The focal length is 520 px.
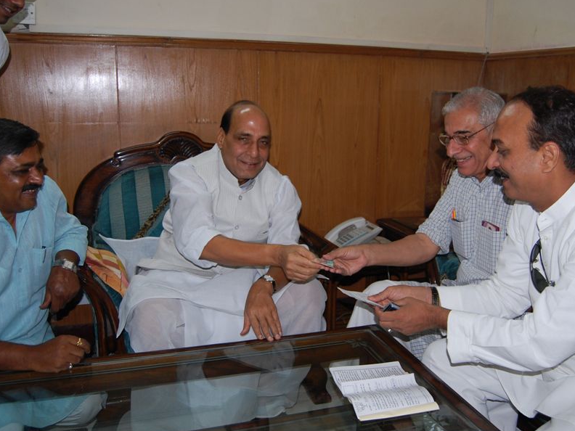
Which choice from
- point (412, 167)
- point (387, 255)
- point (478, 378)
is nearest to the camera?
point (478, 378)

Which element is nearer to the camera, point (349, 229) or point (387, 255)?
point (387, 255)

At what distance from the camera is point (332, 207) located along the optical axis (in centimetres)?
380

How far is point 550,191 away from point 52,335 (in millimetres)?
2153

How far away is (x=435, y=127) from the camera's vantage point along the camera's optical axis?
12.8 ft

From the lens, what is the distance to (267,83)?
3502 millimetres

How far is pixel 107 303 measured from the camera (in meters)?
2.22

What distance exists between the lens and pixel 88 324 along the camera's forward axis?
3489 millimetres

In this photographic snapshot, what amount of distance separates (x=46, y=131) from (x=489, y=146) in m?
2.51

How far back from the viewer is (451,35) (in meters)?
3.87

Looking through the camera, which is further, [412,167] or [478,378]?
[412,167]

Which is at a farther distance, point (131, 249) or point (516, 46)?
point (516, 46)

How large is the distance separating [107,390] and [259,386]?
489 mm

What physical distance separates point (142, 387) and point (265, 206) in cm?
123

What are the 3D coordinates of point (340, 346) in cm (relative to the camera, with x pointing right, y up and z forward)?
(21, -51, 202)

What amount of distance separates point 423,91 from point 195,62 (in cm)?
168

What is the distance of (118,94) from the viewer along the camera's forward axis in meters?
3.25

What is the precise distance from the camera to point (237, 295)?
98.3 inches

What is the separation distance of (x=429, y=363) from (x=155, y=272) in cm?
136

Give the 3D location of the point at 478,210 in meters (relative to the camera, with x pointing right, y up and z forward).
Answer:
(0.94, 0.02, 2.52)

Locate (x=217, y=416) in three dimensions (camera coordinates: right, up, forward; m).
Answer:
(-0.21, -0.61, 1.60)

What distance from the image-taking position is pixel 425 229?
2.72 metres

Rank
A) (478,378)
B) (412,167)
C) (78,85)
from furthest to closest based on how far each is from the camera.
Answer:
(412,167)
(78,85)
(478,378)
